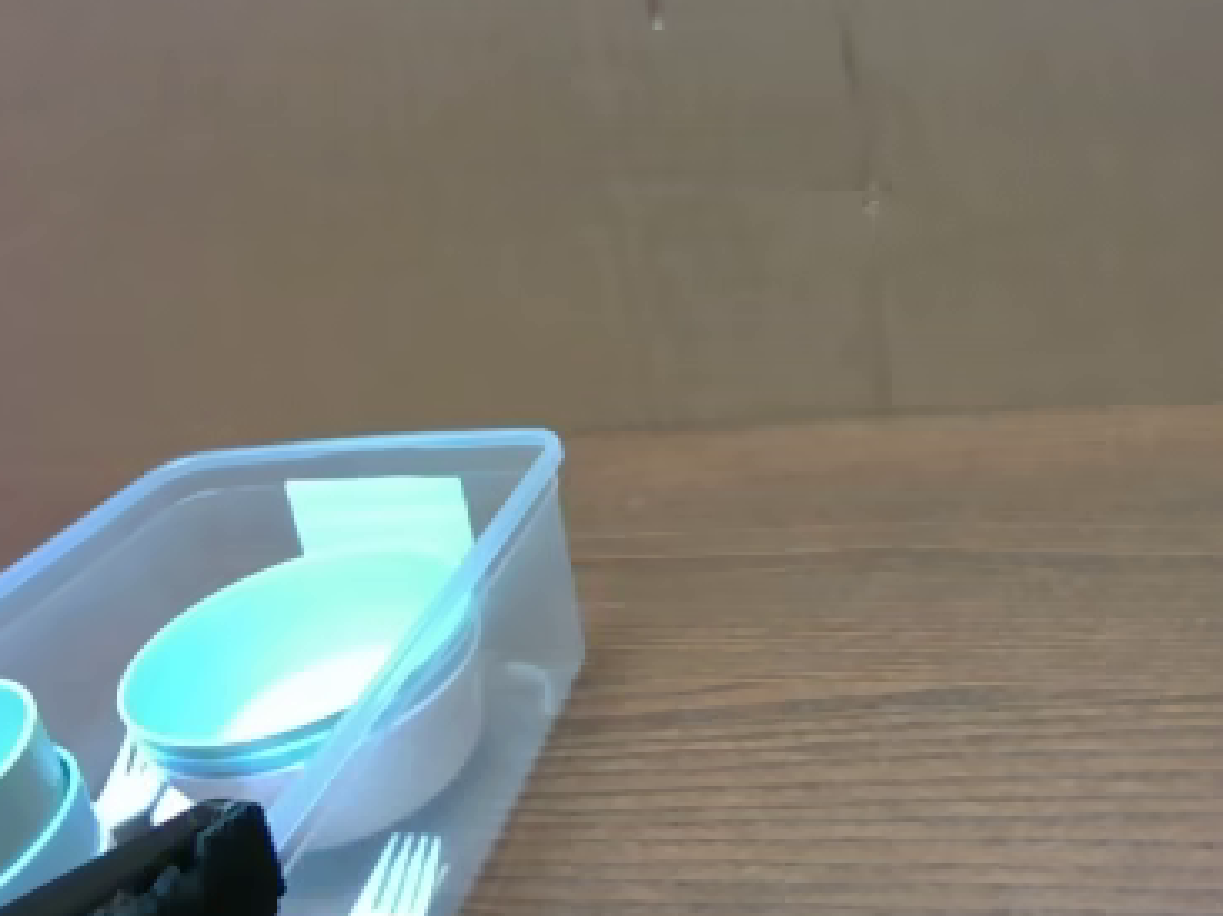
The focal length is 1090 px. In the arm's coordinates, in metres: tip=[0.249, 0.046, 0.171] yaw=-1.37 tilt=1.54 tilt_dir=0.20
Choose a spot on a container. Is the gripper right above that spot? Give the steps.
Container: pixel (225, 509)
Where the gripper would land: below the image
Gap right in the image ≈ -0.254 m
Gap up in the image ≈ 0.330 m
Image right, in the arm's axes = (cos(yaw), sin(yaw)) = (cos(-1.37), sin(-1.37)) = (0.199, -0.980)
Image up, in the arm's axes = (-sin(yaw), cos(yaw)) = (0.980, 0.199)
Move = gap right · image right + gap up · image up = -0.254 · (0.199, -0.980) + 0.330 · (0.980, 0.199) = (0.273, 0.315) m
Target = tip + move = (0.249, 0.046) + (0.273, 0.315) = (0.522, 0.361) m
Distance to move = √(0.273² + 0.315²) = 0.417 m
Lined up (within 0.02 m)? 0.417 ≥ 0.02, so no
